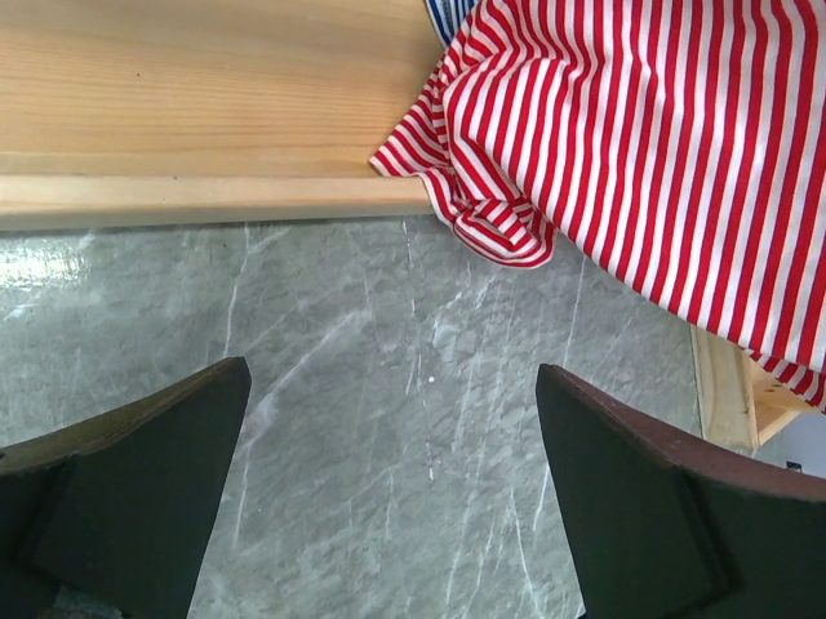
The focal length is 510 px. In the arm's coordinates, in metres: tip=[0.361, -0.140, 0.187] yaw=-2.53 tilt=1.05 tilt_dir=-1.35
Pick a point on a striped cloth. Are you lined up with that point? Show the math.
Striped cloth: pixel (649, 129)
Where the gripper would land if it went straight down: (238, 353)
Error right in the image ~ 0.134 m
Error up in the image ~ 0.106 m
Image right, in the arm's axes = (cos(yaw), sin(yaw)) = (cos(-2.53), sin(-2.53)) = (-0.819, -0.574)
Image up, in the arm's axes = (-sin(yaw), cos(yaw)) = (0.574, -0.819)
Move = error right * image right + error up * image up = 0.134 * (-0.819, -0.574) + 0.106 * (0.574, -0.819) = (-0.049, -0.164) m
New position = tip + move = (0.361, -0.140) + (-0.049, -0.164) = (0.312, -0.304) m
Distance to move = sqrt((-0.049)**2 + (-0.164)**2) = 0.171 m
Lined up (within 0.02 m)? 0.171 >= 0.02, so no
